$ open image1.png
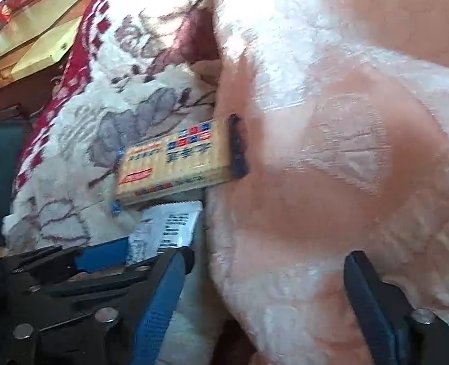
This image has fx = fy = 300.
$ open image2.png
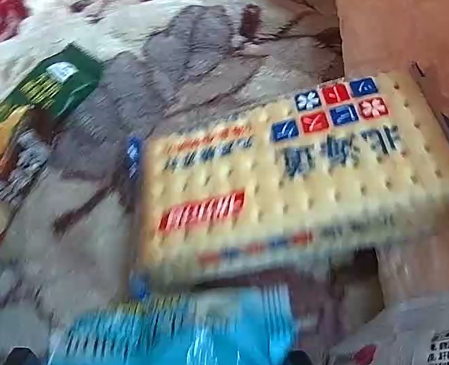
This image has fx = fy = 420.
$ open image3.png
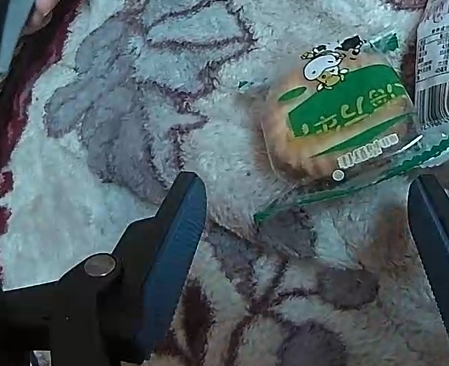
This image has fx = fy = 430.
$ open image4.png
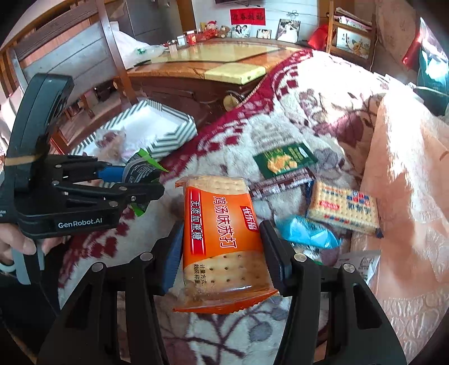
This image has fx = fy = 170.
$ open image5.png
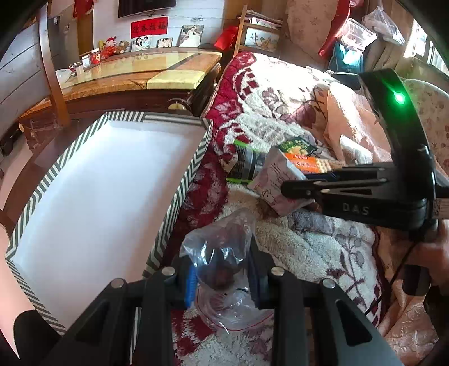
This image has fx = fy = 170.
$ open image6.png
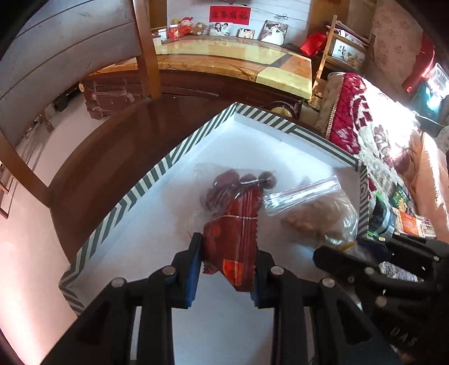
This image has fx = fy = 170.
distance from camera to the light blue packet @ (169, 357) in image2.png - 0.104 metres
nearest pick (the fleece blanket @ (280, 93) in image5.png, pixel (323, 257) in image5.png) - pixel (323, 257) in image5.png
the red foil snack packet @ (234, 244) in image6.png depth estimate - 0.085 metres
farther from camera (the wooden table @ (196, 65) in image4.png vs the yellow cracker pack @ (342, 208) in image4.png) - the wooden table
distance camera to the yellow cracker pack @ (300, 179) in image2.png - 0.126 metres
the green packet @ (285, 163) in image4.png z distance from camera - 0.244 metres
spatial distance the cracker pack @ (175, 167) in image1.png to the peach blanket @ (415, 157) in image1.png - 0.176 metres
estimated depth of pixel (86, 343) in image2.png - 0.109 metres
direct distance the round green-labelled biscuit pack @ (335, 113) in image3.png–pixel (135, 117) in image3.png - 0.104 metres
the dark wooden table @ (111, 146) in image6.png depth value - 0.233 metres
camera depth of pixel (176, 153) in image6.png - 0.181 metres
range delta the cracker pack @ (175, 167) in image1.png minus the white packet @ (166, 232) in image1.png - 0.031 metres
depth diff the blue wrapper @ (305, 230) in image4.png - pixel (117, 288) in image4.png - 0.105 metres
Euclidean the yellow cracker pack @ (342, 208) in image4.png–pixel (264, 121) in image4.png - 0.227 metres
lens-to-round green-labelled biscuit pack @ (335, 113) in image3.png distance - 0.129 metres
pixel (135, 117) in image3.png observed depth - 0.199 metres
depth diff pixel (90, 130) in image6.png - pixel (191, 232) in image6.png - 0.758 metres
